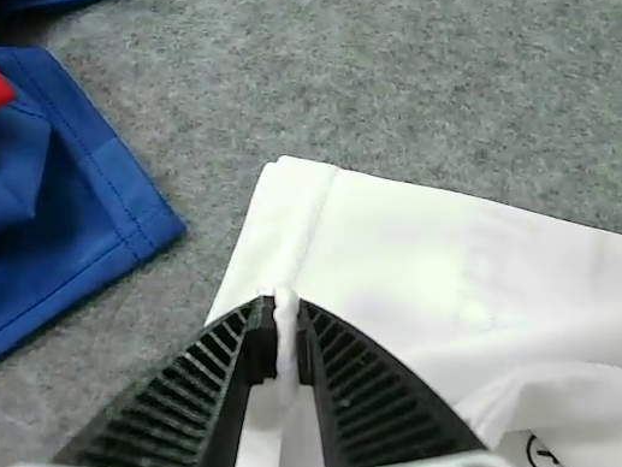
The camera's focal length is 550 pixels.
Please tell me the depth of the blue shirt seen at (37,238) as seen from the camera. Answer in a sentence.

I'd estimate 0.177 m.

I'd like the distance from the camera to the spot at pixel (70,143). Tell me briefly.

Close to 0.194 m.

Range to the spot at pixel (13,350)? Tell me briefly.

0.166 m, roughly.

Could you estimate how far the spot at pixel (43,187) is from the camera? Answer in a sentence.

I'd say 0.187 m.

